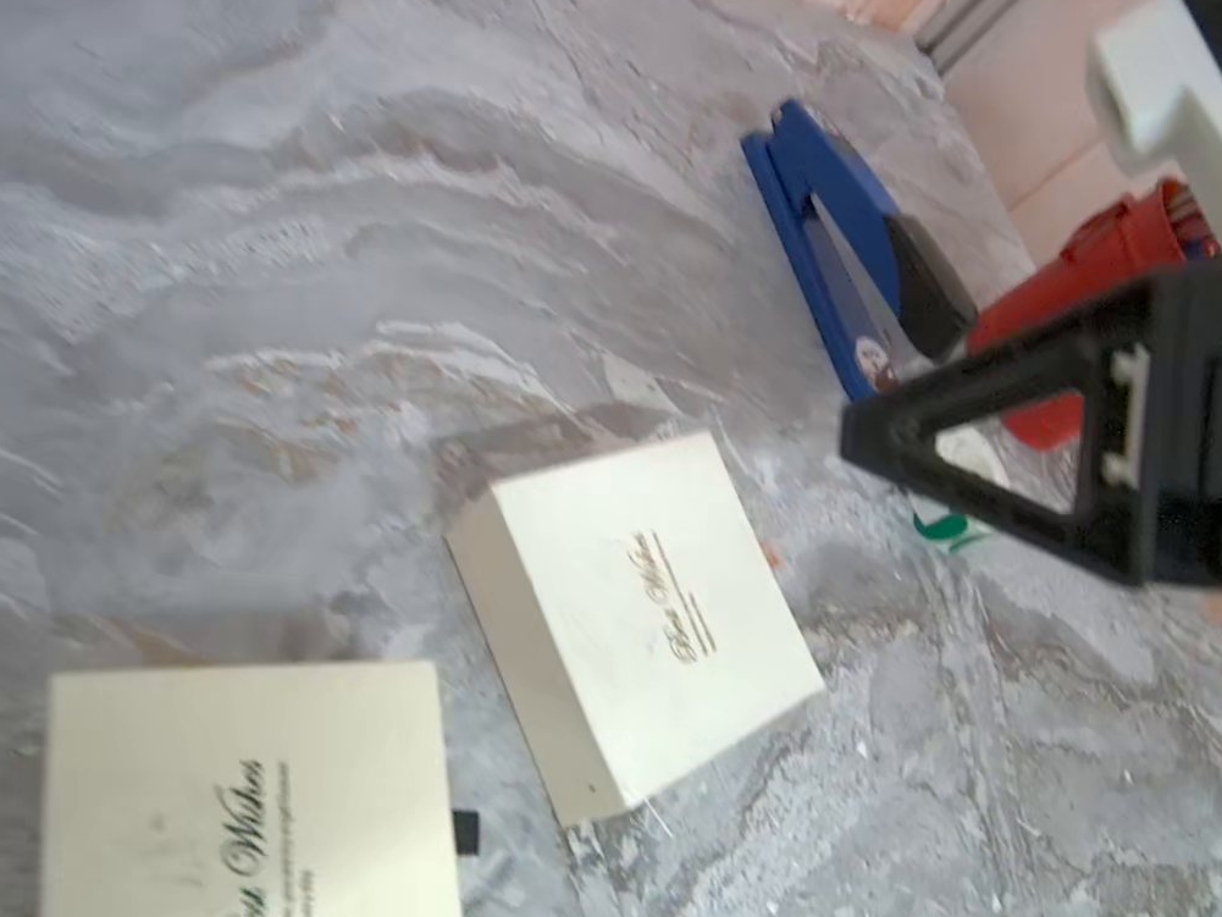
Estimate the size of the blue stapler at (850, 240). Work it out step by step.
Physical size ≈ 13.1 cm
Opposite edges: (779, 106), (908, 347)
Size in the image = √((908 - 779)² + (347 - 106)²) = 273 px
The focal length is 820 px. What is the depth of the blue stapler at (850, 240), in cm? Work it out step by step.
Distance from the camera = focal length × physical size / size in the image = 820 × 13.1 / 273 = 39.3 cm
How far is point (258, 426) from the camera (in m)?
0.235
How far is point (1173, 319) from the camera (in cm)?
16.5
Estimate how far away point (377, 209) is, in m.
0.285
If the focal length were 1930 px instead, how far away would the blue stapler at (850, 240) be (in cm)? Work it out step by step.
Distance from the camera = focal length × physical size / size in the image = 1930 × 13.1 / 273 = 92.6 cm
